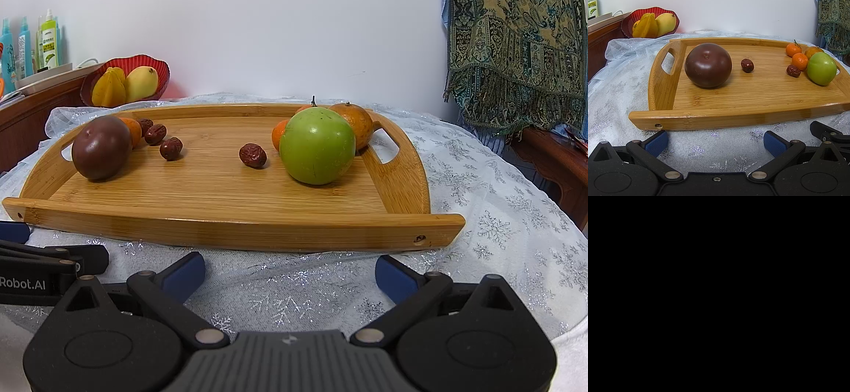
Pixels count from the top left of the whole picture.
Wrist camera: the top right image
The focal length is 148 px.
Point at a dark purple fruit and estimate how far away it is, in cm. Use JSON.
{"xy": [708, 65], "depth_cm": 18.0}
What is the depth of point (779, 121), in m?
0.161
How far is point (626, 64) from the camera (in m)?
0.291
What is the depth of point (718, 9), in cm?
57.6
